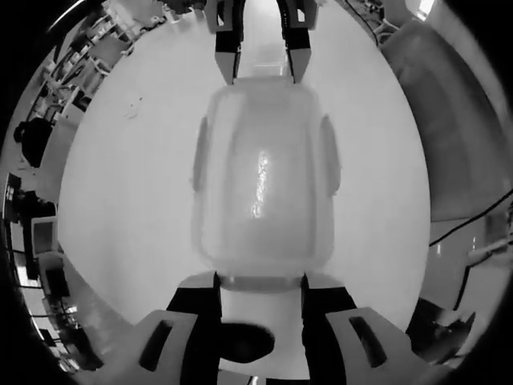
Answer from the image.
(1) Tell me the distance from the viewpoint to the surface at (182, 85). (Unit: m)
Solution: 0.271 metres.
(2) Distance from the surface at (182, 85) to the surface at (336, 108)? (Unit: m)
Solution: 0.295 metres.
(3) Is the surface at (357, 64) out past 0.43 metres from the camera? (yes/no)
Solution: No.
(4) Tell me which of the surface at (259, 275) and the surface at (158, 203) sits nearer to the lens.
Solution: The surface at (259, 275).
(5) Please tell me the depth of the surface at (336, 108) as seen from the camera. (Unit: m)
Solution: 0.214 metres.
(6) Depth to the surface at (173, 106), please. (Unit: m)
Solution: 0.260 metres.
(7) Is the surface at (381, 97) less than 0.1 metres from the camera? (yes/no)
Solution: No.
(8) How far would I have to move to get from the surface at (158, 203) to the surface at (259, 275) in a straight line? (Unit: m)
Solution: 0.196 metres.
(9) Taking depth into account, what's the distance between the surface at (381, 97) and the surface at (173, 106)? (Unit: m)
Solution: 0.378 metres.
